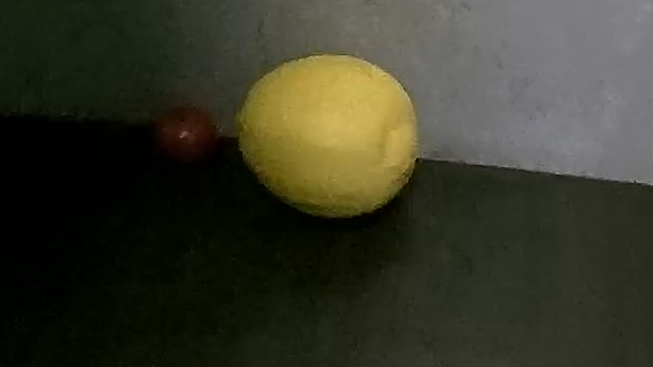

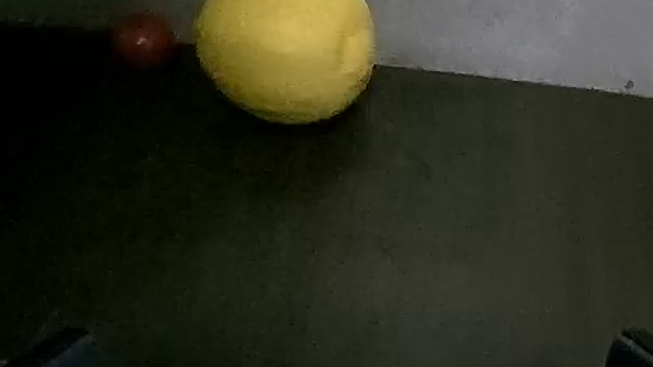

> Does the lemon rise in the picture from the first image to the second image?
yes
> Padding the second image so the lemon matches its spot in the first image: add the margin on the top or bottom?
top
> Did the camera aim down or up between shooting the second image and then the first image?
up
